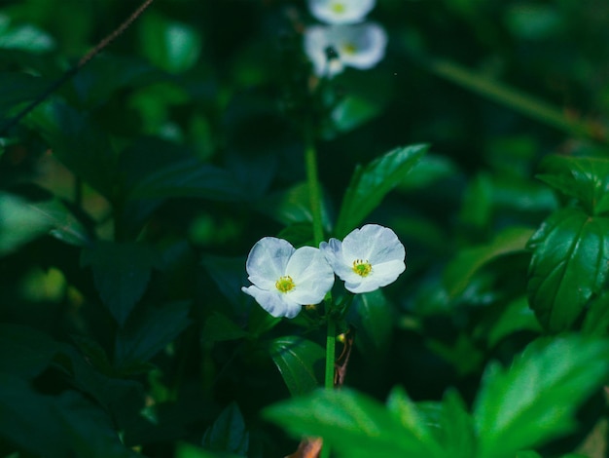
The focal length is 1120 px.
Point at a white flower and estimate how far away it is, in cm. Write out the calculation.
Pixel: (286, 276)
Opposite edges: (245, 267), (331, 286)
Apparent size = √((331 − 245)² + (286 − 267)²) = 88 px
Real size ≈ 2.8 cm
Depth = focal length × real size / apparent size = 1120 × 2.8 / 88 = 35.6 cm
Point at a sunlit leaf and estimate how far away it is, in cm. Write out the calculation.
Pixel: (375, 185)
Opposite edges: (335, 234), (413, 145)
Apparent size = √((413 − 335)² + (234 − 145)²) = 118 px
Real size ≈ 4.3 cm
Depth = focal length × real size / apparent size = 1120 × 4.3 / 118 = 40.8 cm
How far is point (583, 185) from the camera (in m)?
0.389
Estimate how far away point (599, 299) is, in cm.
39.0
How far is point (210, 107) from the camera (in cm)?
52.4
